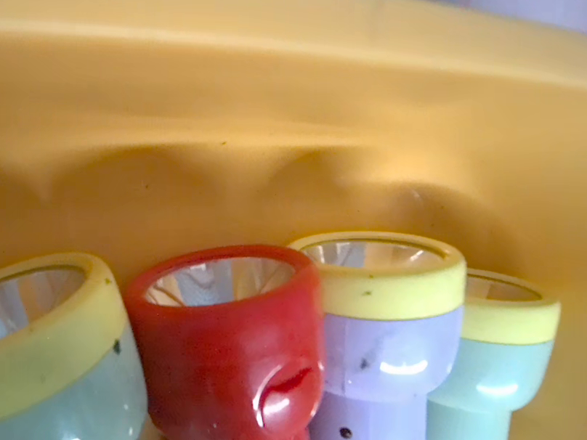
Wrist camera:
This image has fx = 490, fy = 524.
the point at 394,285 camera depth (inches) ... 4.9
the point at 89,175 camera depth (inches) ... 4.3
the point at 553,297 camera depth (inches) ... 7.2
